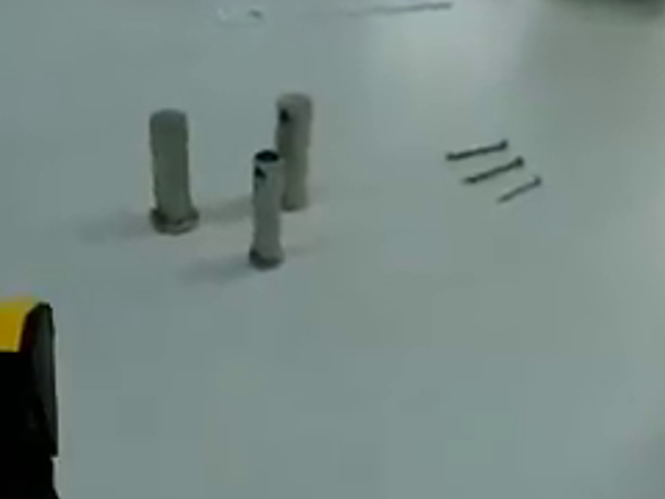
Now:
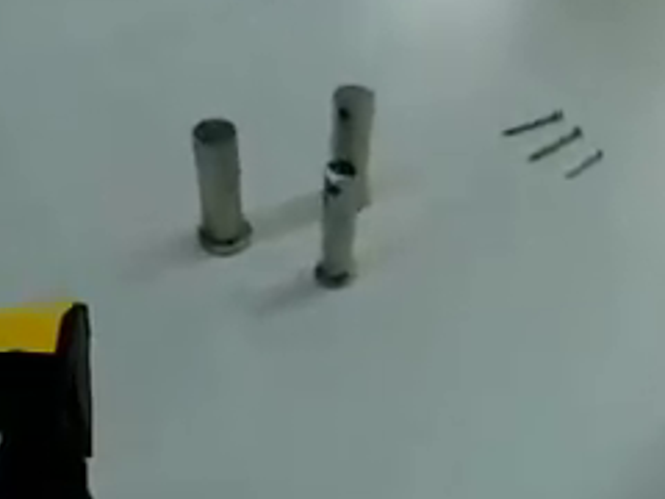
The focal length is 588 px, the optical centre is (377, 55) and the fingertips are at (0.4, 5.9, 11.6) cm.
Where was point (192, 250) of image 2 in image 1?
[144, 228]
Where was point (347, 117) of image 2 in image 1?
[288, 121]
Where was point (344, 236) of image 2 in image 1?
[272, 224]
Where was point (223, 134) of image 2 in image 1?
[175, 124]
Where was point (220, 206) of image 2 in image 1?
[171, 191]
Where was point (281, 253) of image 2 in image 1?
[224, 237]
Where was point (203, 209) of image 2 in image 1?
[156, 193]
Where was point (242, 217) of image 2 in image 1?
[190, 202]
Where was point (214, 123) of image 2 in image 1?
[169, 114]
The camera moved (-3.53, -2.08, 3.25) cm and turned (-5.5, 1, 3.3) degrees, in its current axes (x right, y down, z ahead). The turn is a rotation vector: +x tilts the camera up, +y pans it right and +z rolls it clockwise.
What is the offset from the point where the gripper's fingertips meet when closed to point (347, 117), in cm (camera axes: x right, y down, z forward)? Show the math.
In image 1: (288, 121)
Lens distortion: small
With the camera's turn undone = (288, 121) rotated by (5.5, -1, -3.3) degrees = (280, 70)
Shift in x = 280 − 347 = -67 px
Pixels from centre = 280 − 377 = -97 px
Depth = (focal length × move right − pixels from centre × move ahead) ÷ shift = (588 × (-3.53) − (-97) × 3.25) ÷ (-67) = (-2075.64 − (-315.25)) ÷ (-67) = -1760.39 ÷ (-67) = 26.3 cm
Right of the camera = (x − centre x) × depth ÷ focal length = (347 − 377) × 26.3 ÷ 588 = -1.3 cm
Down from the camera = (y − centre y) × depth ÷ focal length = (117 − 55) × 26.3 ÷ 588 = 2.8 cm
From the fingertips = (right, down, depth) − fingertips = (-1.3, 2.8, 26.3) − (0.4, 5.9, 11.6) = (-1.7, -3.1, 14.7) cm
Between the fingers? no
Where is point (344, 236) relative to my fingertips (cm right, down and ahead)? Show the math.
In image 1: (272, 224)
Lens distortion: small
With the camera's turn undone = (272, 224) rotated by (5.5, -1, -3.3) degrees = (272, 171)
Shift in x = 272 − 344 = -72 px
Pixels from centre = 272 − 377 = -105 px
Depth = (focal length × move right − pixels from centre × move ahead) ÷ shift = (588 × (-3.53) − (-105) × 3.25) ÷ (-72) = (-2075.64 − (-341.25)) ÷ (-72) = -1734.39 ÷ (-72) = 24.1 cm
Right of the camera ≈ -1.4 cm
Down from the camera ≈ 7.7 cm
From the fingertips = (right, down, depth) − fingertips = (-1.4, 7.7, 24.1) − (0.4, 5.9, 11.6) = (-1.8, 1.8, 12.5) cm
Between the fingers? no
